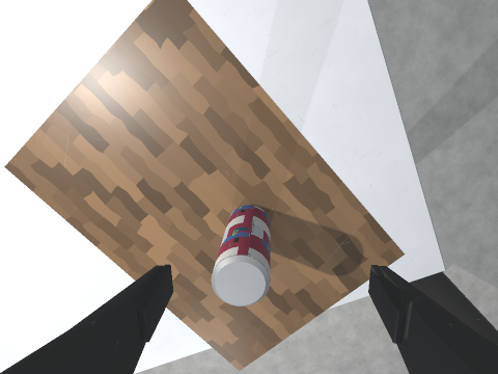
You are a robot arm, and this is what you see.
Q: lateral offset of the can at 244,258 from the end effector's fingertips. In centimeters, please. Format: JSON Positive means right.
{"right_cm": -2.2}
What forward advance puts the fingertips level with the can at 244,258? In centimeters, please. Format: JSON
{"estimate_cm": 15.1}
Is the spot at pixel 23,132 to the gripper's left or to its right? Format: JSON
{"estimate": "left"}
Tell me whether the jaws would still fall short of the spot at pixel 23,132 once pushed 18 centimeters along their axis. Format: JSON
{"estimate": true}
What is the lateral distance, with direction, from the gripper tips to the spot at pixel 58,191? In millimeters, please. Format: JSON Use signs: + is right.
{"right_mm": -266}
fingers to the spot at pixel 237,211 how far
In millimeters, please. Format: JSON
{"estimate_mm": 279}
